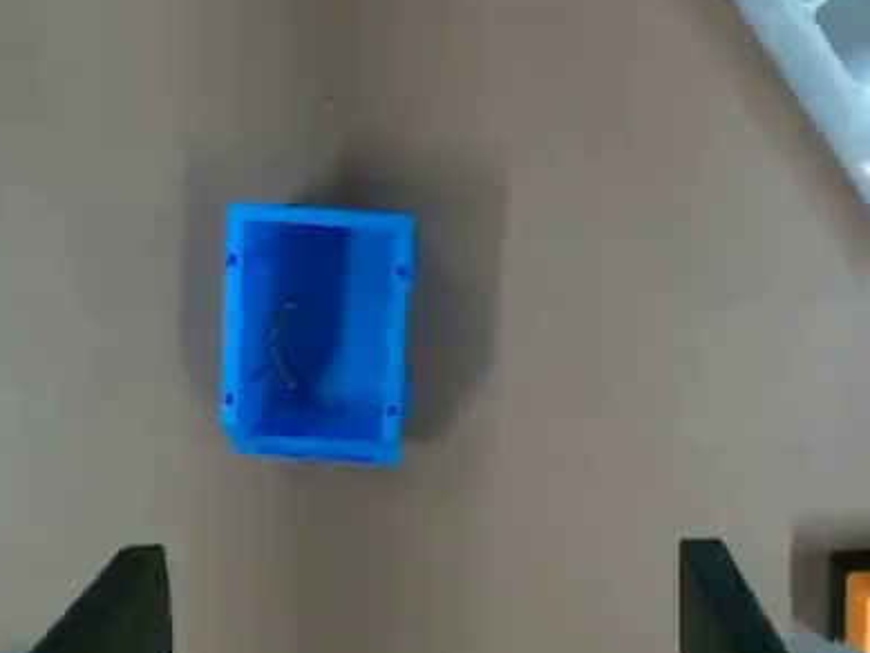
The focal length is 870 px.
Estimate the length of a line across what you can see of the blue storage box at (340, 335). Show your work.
True size ≈ 11.2 cm
Edge pixels: (223, 328), (404, 339)
Size in pixels = √((404 − 223)² + (339 − 328)²) = 181 px
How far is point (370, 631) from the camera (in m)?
0.645
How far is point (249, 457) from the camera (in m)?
0.628
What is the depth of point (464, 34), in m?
0.585
